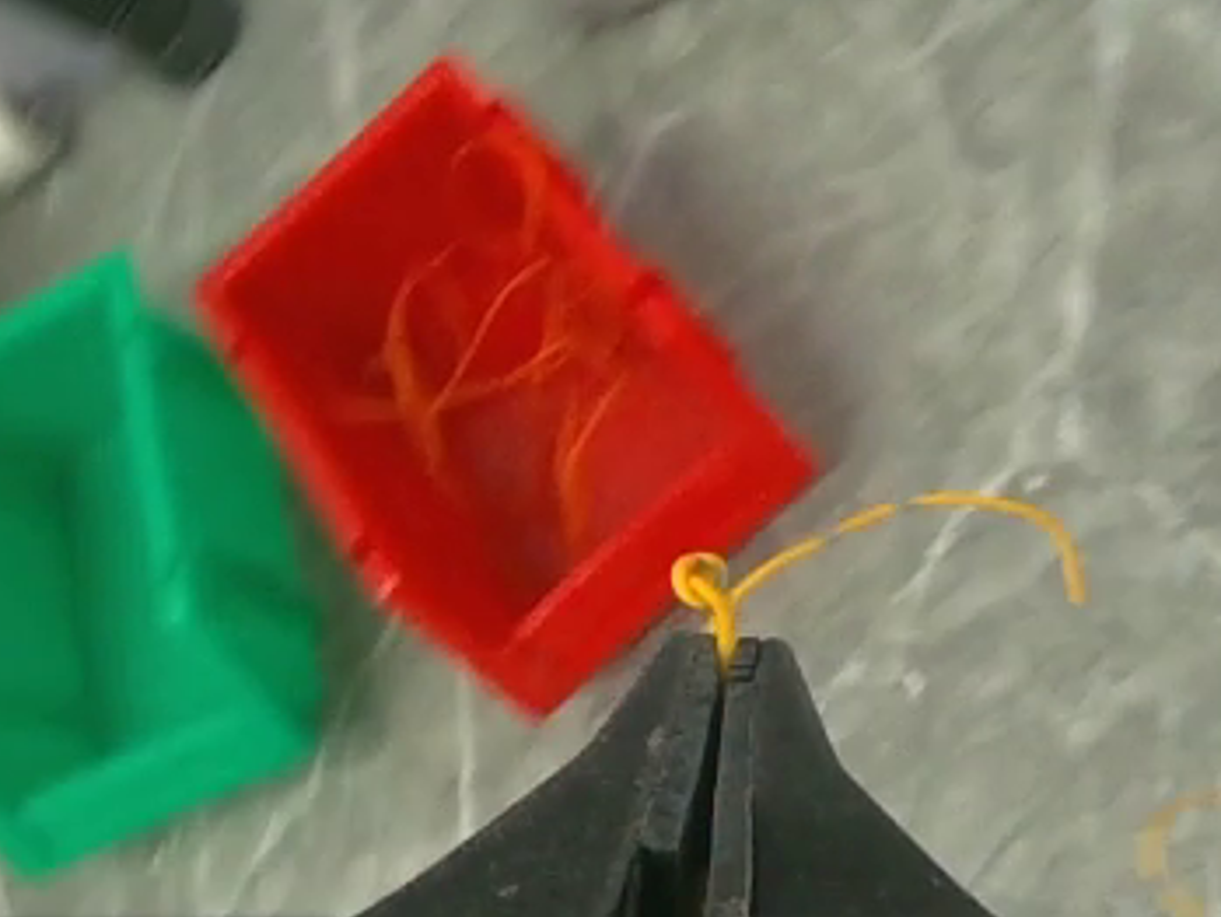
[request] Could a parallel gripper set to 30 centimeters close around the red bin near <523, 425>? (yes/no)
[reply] Yes.
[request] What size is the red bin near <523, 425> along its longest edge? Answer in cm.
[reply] Approximately 18.4 centimeters.
